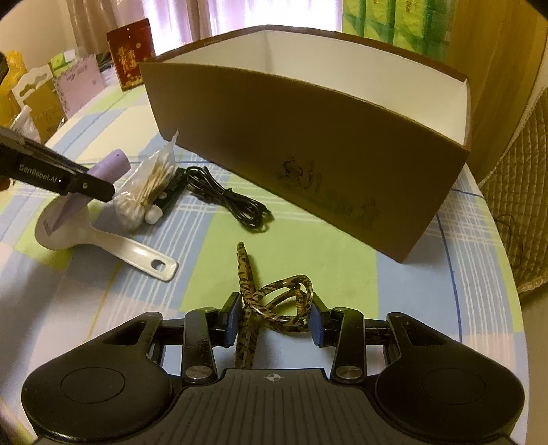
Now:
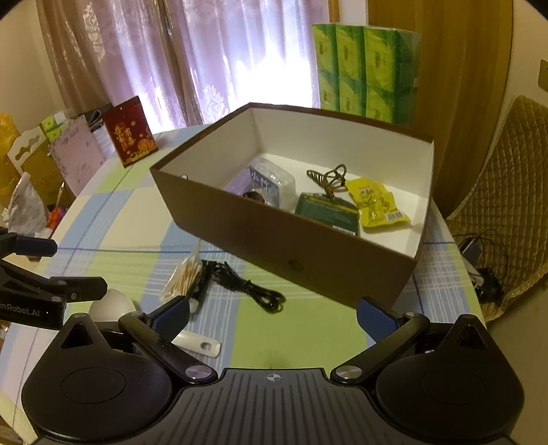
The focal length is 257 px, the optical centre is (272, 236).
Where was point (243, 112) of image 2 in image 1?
[257, 32]
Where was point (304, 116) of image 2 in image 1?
[324, 40]
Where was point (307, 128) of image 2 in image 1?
[324, 52]
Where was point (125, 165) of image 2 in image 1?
[124, 89]
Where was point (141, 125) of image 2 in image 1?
[147, 49]
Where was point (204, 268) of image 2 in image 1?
[179, 175]
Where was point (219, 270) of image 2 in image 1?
[195, 176]
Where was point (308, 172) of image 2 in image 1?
hidden
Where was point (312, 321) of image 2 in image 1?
[306, 249]
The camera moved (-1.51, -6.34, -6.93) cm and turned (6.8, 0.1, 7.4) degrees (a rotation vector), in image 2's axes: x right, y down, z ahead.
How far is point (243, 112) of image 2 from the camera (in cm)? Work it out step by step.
Same point in image 1: (257, 32)
Lens distortion: too large to triangulate
Depth by eye ≈ 43.4 cm
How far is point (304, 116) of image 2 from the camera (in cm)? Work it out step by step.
Same point in image 1: (324, 40)
Lens distortion: too large to triangulate
Depth by eye ≈ 39.9 cm
